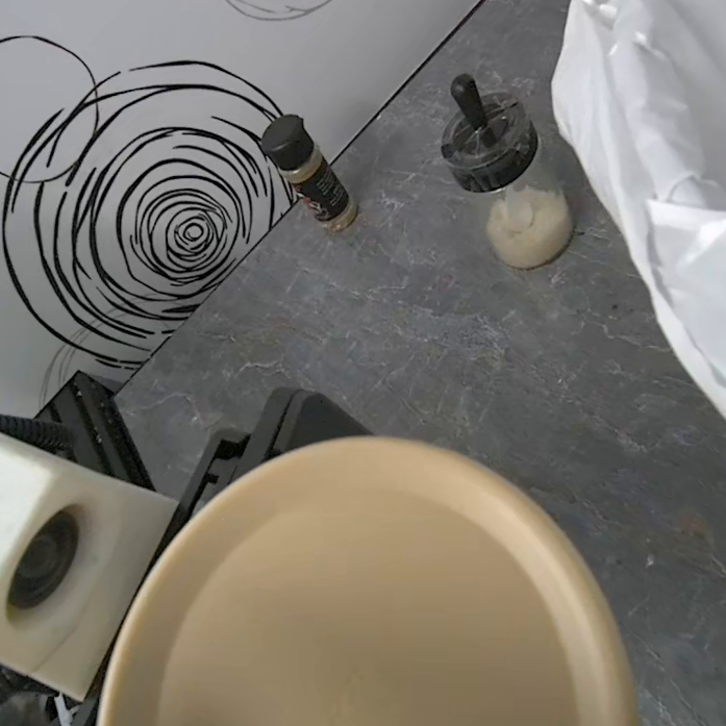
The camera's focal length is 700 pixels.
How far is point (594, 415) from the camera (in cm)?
45.1
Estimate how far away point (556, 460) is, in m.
0.448
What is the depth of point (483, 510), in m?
0.106
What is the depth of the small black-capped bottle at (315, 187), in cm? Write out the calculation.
Physical size: about 10.9 cm
Endpoints: (273, 121), (341, 228)
Apparent size = sqrt((341 - 273)^2 + (228 - 121)^2) = 127 px
Depth = focal length * physical size / apparent size = 700 * 10.9 / 127 = 60.1 cm
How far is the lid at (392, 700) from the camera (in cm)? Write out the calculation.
Physical size: about 7.4 cm
Endpoints: (103, 700), (633, 700)
Apparent size = 633 - 103 = 530 px
Depth = focal length * physical size / apparent size = 700 * 7.4 / 530 = 9.8 cm
